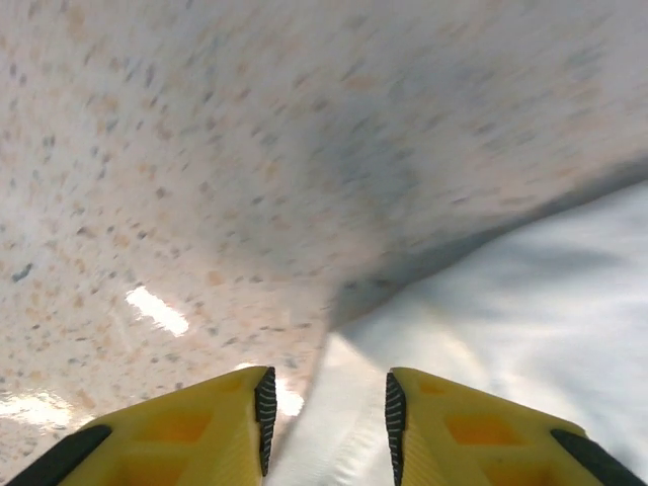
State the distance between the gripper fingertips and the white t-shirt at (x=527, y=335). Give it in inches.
about 2.7 in

